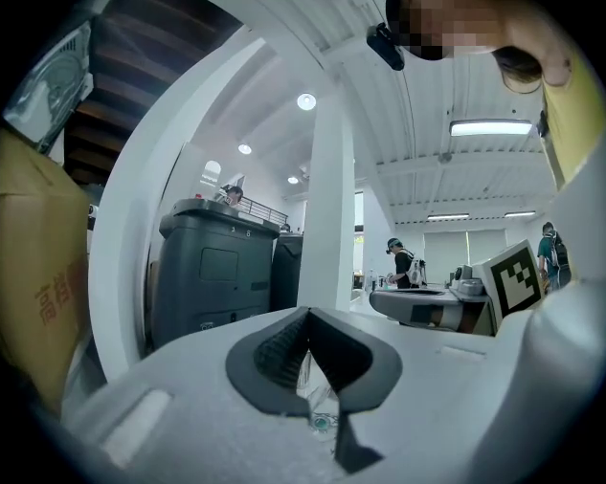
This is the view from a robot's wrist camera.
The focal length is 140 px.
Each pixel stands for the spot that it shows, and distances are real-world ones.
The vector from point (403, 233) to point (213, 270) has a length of 5.938 m.
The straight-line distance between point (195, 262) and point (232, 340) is 0.533 m.
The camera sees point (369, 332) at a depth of 0.069 m.
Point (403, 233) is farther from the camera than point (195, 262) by 4.313 m.
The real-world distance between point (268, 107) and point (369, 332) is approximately 5.357 m.
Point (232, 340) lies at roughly 0.063 m from the camera.
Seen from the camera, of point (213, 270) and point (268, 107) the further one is point (268, 107).
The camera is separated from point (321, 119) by 0.944 m.
